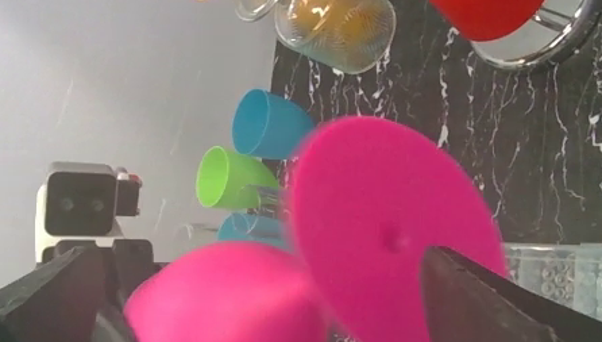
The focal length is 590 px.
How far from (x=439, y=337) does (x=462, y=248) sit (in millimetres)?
42

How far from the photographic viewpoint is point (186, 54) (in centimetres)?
100.0

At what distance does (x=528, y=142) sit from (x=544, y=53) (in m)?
0.09

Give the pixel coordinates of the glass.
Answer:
(228, 338)

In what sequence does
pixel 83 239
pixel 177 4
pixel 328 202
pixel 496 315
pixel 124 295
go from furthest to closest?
pixel 177 4 → pixel 83 239 → pixel 124 295 → pixel 328 202 → pixel 496 315

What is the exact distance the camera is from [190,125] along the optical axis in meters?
1.00

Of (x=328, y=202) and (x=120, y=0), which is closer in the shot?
(x=328, y=202)

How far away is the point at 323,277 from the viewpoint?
0.15 metres

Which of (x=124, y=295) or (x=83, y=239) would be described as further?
(x=83, y=239)

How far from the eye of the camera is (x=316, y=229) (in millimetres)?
153

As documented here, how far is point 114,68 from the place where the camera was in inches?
36.19

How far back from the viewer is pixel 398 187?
0.17 metres

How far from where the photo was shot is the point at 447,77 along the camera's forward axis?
2.332ft

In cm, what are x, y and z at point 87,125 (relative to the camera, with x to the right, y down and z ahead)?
(-33.2, -7.1, 88.8)

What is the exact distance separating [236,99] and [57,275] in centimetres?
95.6

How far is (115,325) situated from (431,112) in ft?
1.78

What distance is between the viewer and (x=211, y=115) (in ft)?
3.36

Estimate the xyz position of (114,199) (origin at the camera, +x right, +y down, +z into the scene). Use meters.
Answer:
(-0.117, 0.018, 0.359)
